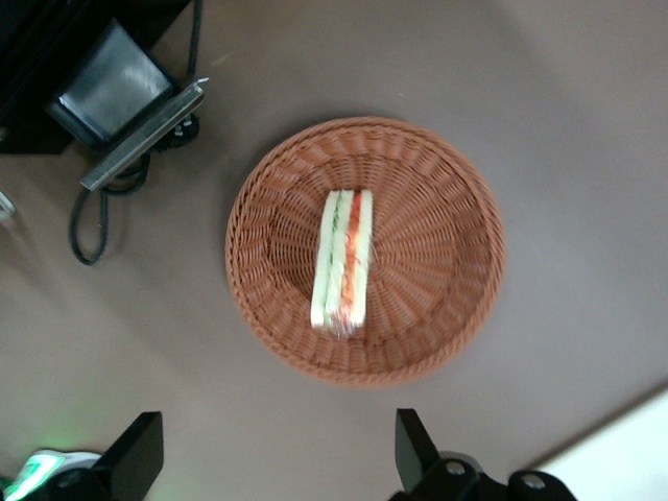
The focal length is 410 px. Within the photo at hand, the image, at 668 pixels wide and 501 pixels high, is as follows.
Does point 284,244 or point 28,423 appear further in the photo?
point 28,423

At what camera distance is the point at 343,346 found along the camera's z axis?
0.49 m

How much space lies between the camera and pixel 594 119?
0.44 m

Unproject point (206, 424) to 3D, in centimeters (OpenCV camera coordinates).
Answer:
(-17.6, 22.7, 54.2)

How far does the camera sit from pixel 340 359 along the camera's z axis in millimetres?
478

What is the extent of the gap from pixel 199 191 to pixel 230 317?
0.522 feet

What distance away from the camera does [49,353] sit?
1.740ft

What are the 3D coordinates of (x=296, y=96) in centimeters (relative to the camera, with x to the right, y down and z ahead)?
(-4.4, -17.6, 44.7)

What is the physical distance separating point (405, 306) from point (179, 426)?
13.65 inches

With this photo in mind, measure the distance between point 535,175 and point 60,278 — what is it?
0.59m

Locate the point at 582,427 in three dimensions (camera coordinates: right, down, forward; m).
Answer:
(0.315, 0.220, 0.515)

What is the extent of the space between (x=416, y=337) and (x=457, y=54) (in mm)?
318

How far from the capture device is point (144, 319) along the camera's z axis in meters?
0.51

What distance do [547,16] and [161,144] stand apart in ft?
1.40

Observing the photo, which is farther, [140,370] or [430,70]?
[140,370]

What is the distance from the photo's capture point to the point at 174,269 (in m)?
0.50

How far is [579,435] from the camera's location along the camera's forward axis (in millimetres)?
518

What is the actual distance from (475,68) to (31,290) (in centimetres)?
59.7

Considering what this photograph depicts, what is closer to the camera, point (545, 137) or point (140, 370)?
point (545, 137)

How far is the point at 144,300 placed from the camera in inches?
20.02

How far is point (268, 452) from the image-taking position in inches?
21.52

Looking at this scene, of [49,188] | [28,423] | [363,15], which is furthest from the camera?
[28,423]

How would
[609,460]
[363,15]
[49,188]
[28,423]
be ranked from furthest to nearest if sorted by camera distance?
[28,423], [609,460], [49,188], [363,15]
